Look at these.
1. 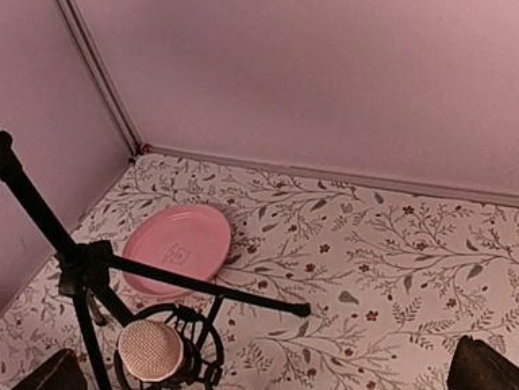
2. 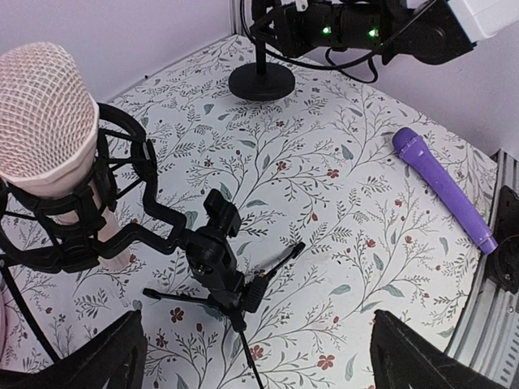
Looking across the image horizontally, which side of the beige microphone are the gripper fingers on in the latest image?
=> Right.
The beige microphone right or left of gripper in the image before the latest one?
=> Left.
